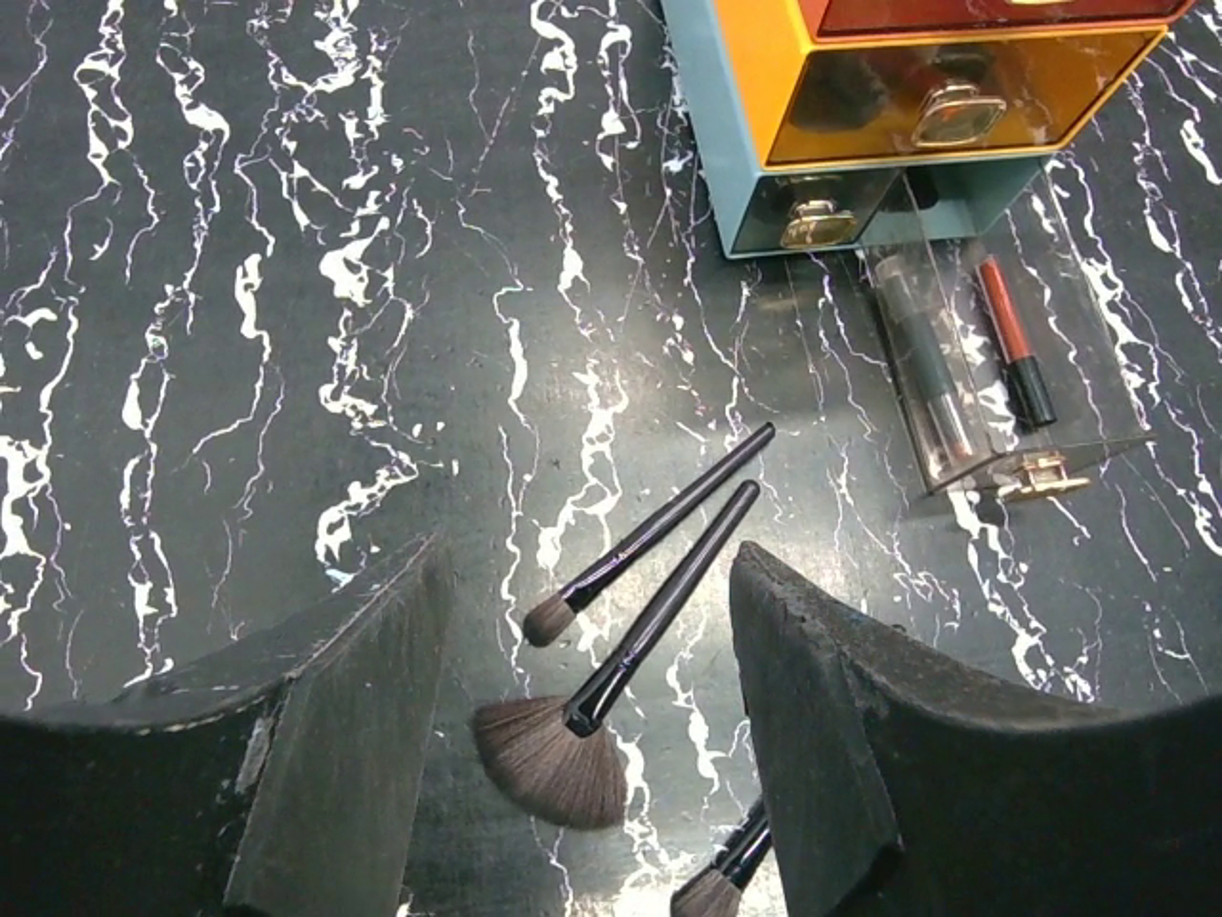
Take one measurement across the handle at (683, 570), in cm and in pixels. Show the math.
Actual size ≈ 14.6 cm
Endpoints: (573, 730), (745, 481)
Size in pixels = √((745 − 573)² + (730 − 481)²) = 303 px
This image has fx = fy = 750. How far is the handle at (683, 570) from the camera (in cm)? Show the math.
Depth = focal length × actual size / size in pixels = 750 × 14.6 / 303 = 36.1 cm
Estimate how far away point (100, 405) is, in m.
0.379
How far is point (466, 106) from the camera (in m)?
0.460
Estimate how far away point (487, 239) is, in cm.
42.8
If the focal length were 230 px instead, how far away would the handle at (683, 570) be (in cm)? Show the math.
Depth = focal length × actual size / size in pixels = 230 × 14.6 / 303 = 11.1 cm
